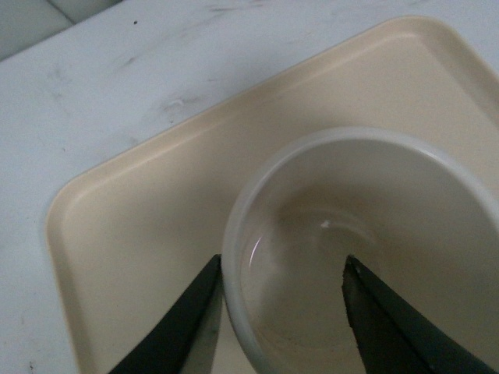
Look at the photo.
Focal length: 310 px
[request] What is the fingertip distance to the plate at pixel (x=139, y=234)? Roughly is fine. Don't use digits.
[reply] one hundred twenty-six millimetres
